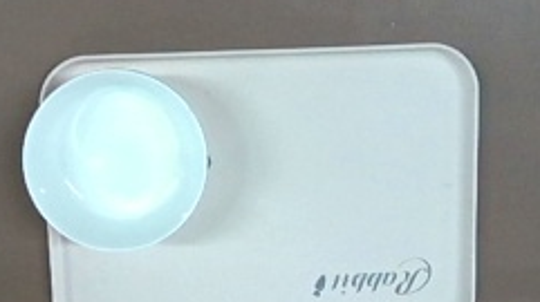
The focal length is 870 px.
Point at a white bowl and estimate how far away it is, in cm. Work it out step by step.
Pixel: (113, 153)
Edge pixels: (23, 159), (207, 159)
Span in pixels = 207 - 23 = 184 px
Actual span ~ 11.9 cm
Depth = focal length * actual span / span in pixels = 870 * 11.9 / 184 = 56.3 cm
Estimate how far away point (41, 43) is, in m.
0.60
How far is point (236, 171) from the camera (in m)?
0.62
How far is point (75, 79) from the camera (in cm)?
55.5
